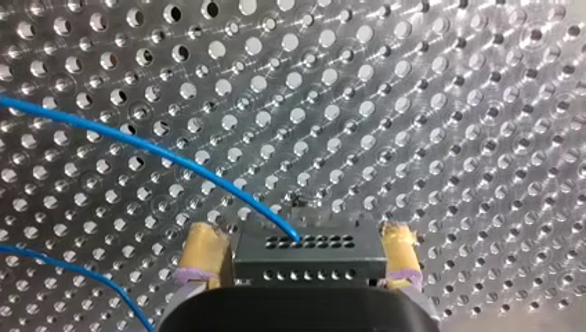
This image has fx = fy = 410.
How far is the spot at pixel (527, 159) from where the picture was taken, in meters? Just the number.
0.249
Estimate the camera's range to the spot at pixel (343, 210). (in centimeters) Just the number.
26.2
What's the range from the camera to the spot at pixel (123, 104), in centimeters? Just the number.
23.8
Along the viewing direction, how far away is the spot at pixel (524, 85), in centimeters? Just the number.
23.2
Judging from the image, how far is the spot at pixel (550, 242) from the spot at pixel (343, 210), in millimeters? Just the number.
136
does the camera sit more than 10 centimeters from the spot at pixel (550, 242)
Yes
